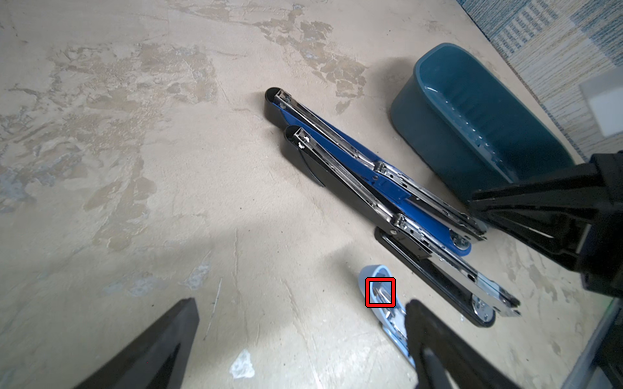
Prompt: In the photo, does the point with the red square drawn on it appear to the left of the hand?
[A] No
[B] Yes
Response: [A] No

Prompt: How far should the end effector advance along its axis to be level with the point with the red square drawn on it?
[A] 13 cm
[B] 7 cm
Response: [B] 7 cm

